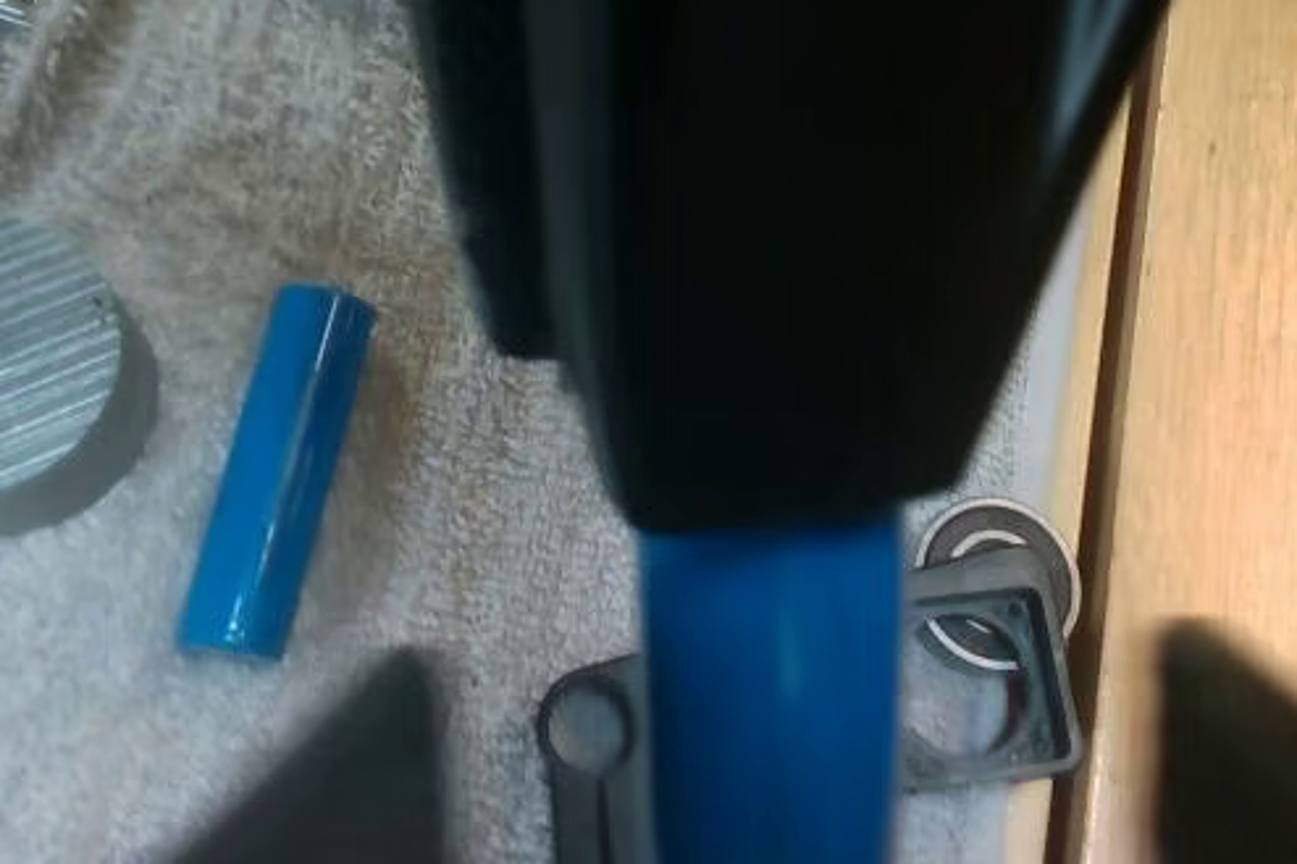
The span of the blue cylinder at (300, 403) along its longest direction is 0.064 meters.
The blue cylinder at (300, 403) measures 0.018 meters across.
